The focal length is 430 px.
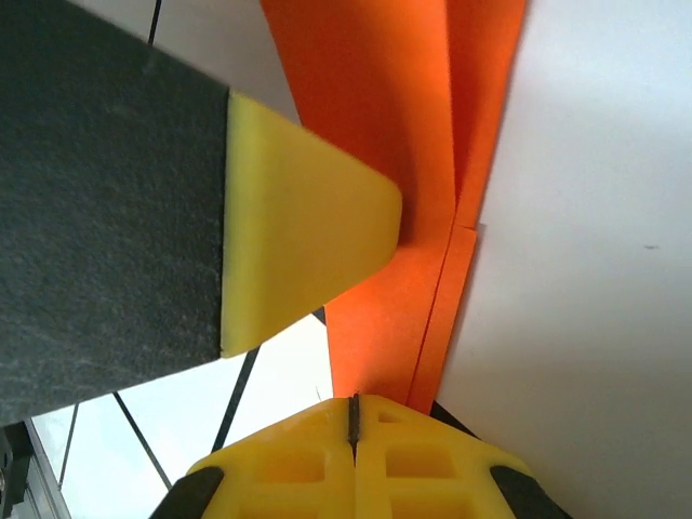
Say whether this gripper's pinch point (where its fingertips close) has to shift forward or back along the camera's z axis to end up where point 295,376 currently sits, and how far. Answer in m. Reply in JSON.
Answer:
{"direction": "forward", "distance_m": 0.018}

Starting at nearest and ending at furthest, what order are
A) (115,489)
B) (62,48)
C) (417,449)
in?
(62,48), (417,449), (115,489)

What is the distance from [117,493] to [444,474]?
0.18 m

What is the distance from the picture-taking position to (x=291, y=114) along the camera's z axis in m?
0.11

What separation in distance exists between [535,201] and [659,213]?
0.02 metres

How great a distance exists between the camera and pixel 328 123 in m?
0.10

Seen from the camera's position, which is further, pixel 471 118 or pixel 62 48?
pixel 471 118

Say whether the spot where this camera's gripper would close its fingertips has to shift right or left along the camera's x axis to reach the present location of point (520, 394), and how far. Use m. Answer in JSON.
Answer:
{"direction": "right", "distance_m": 0.029}

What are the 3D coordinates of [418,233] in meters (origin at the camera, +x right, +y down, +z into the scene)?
(0.014, -0.006, 0.083)

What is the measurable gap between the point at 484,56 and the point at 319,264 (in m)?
0.05

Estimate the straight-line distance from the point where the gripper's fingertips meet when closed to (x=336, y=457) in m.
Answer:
0.03

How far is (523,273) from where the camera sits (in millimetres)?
74

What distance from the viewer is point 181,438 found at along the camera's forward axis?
0.15 metres

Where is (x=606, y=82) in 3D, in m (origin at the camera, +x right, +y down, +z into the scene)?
(0.040, -0.028, 0.065)

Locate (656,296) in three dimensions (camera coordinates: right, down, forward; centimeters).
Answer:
(4.6, 0.5, 6.2)

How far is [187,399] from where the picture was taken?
147 mm

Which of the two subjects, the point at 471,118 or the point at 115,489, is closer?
the point at 471,118

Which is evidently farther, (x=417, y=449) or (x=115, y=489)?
(x=115, y=489)

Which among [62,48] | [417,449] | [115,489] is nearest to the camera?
[62,48]

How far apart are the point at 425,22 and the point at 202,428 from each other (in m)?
0.13

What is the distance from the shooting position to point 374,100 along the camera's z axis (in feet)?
0.29

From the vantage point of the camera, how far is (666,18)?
0.06 metres

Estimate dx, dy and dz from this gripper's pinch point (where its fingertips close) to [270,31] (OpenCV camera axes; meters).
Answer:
(-0.022, -0.095, 0.018)

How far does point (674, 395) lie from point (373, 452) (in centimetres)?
4.5

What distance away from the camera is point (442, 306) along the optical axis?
0.266 ft

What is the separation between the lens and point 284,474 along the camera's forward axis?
7.3cm

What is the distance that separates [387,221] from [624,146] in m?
0.04
